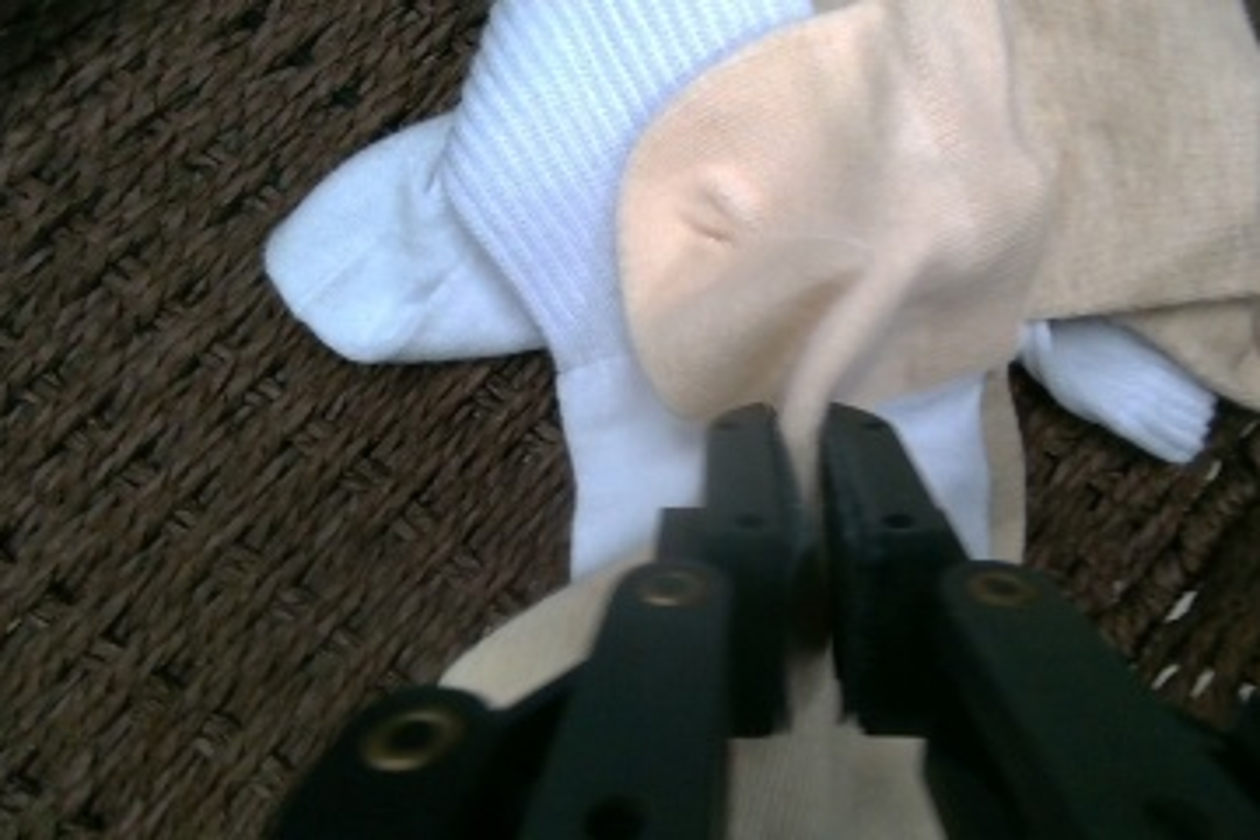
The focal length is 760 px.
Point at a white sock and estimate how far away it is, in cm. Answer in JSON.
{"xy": [1111, 376], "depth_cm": 15.6}
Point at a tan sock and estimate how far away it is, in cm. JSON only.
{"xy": [831, 215], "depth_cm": 10.6}
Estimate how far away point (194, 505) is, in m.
0.137
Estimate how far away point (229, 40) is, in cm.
14.5
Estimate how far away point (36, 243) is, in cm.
13.5
